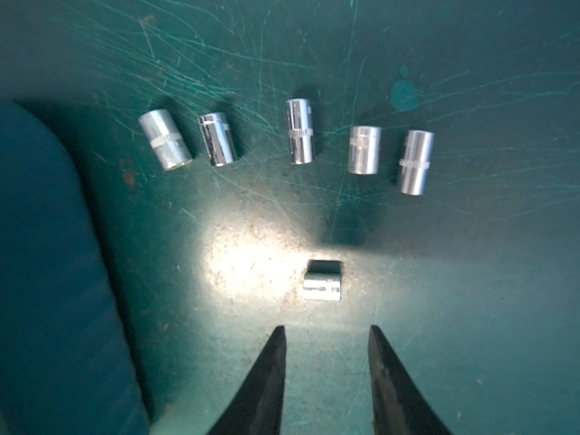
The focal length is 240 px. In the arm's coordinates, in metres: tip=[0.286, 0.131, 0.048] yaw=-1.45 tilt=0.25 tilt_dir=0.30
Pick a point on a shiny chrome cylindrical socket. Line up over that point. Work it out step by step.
Shiny chrome cylindrical socket: at (158, 125)
Spot straight below the gripper: (323, 306)
Offset right in the image ≈ -0.073 m
Offset up in the image ≈ 0.080 m
Image right, in the arm's axes = (cos(yaw), sin(yaw)) = (cos(-1.45), sin(-1.45)) = (0.121, -0.993)
Image up, in the arm's axes = (-sin(yaw), cos(yaw)) = (0.993, 0.121)
Move = offset right × image right + offset up × image up = -0.073 × (0.121, -0.993) + 0.080 × (0.993, 0.121) = (0.071, 0.082) m
Target = tip + move = (0.286, 0.131) + (0.071, 0.082) = (0.357, 0.213) m
Length of the move = √(0.071² + 0.082²) = 0.108 m
Already lined up (within 0.02 m)? 0.108 ≥ 0.02, so no
